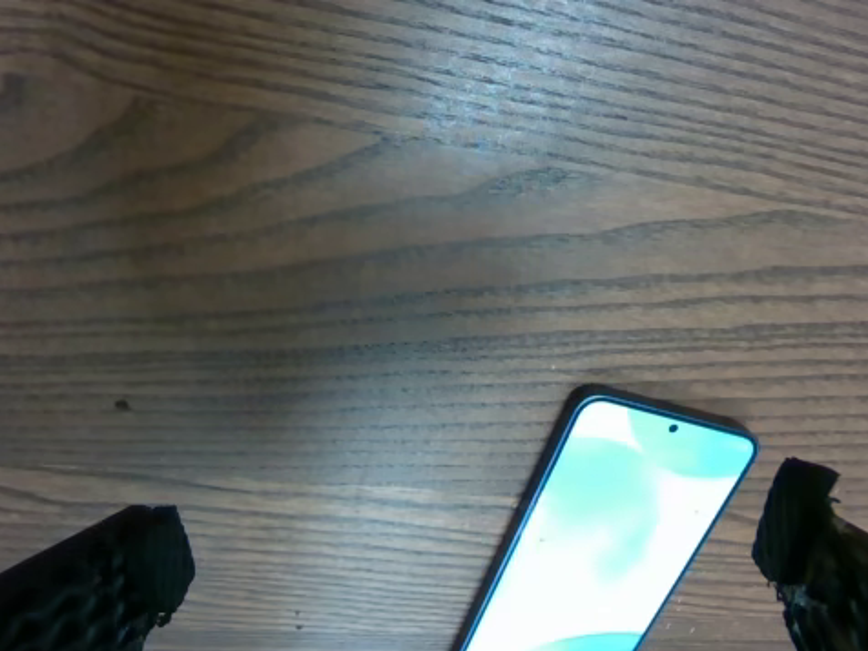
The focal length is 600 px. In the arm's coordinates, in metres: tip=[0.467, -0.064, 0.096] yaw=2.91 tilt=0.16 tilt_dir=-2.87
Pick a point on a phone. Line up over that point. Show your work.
Phone: pixel (644, 464)
Where the gripper would land: (406, 319)
Gap right in the picture ≈ 0.084 m
Gap up in the picture ≈ -0.056 m
Picture right, in the arm's axes = (cos(yaw), sin(yaw)) = (cos(2.91), sin(2.91)) = (-0.973, 0.230)
Picture up, in the arm's axes = (-sin(yaw), cos(yaw)) = (-0.230, -0.973)
Move = gap right × picture right + gap up × picture up = 0.084 × (-0.973, 0.230) + (-0.056) × (-0.230, -0.973) = (-0.069, 0.074) m
New position = tip + move = (0.467, -0.064) + (-0.069, 0.074) = (0.398, 0.010) m
Distance to move = √((-0.069)² + 0.074²) = 0.101 m
Lined up before moving (within 0.02 m)? 0.101 ≥ 0.02, so no
